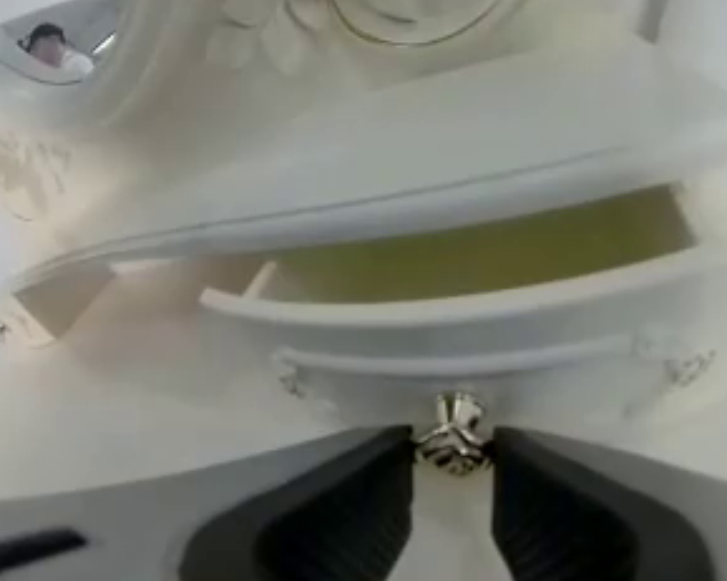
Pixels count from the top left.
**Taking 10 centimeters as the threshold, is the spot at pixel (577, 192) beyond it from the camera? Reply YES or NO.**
NO.

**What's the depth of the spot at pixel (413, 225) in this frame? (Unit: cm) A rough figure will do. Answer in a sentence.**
Seen from the camera, the spot at pixel (413, 225) lies at a depth of 10 centimeters.

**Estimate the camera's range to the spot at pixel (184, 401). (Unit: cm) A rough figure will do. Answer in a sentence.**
The picture puts the spot at pixel (184, 401) at a depth of 25 centimeters.

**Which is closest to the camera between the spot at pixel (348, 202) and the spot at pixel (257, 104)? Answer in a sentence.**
The nearer to the camera, of the spot at pixel (348, 202) and the spot at pixel (257, 104), is the spot at pixel (348, 202).

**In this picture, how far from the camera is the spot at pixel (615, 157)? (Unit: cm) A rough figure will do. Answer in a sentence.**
The camera is separated from the spot at pixel (615, 157) by 7 centimeters.

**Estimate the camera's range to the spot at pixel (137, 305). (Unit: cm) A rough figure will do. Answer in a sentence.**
The spot at pixel (137, 305) has a depth from the camera of 36 centimeters.

